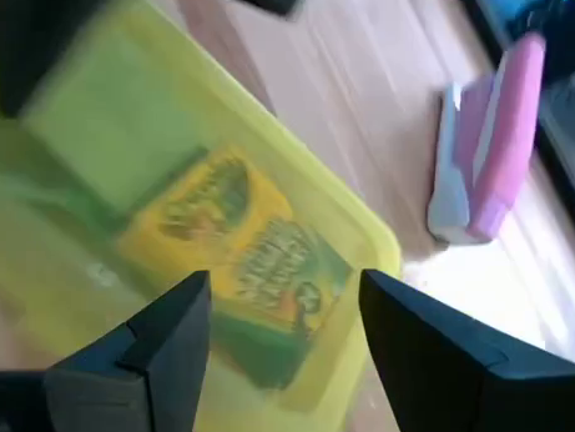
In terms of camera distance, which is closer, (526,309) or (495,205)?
(495,205)

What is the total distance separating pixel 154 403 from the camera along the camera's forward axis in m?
0.060

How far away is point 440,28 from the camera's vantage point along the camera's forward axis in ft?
1.509

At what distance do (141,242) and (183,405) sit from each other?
13.7 centimetres

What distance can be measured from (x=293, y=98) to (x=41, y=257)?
0.202m

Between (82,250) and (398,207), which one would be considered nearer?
(82,250)

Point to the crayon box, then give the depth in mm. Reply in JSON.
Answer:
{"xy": [235, 256], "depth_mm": 226}

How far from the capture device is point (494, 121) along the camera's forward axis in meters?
0.329

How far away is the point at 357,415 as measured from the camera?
0.242 m

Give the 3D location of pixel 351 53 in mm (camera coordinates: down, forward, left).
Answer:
(-143, 357, -55)

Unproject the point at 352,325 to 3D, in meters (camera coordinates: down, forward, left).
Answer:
(0.069, 0.257, -0.040)

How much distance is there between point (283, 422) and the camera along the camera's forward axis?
0.213 m

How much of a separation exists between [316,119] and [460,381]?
260 mm

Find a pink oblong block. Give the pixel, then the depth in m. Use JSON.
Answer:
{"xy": [502, 140], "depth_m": 0.315}

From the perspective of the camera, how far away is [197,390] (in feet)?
0.283

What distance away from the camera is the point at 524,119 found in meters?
0.324

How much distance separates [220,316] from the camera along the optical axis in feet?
0.686

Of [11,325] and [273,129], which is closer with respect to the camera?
[11,325]

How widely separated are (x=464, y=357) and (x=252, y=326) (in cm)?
16.4
